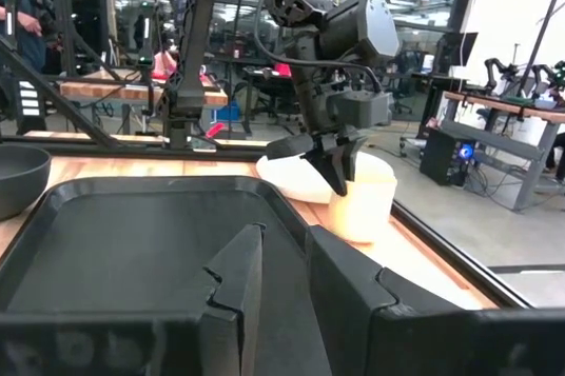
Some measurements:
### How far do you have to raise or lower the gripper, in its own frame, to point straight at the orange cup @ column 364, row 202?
down 4.8 inches

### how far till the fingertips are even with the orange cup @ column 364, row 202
12.6 inches

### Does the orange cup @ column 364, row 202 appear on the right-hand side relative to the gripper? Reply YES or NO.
YES

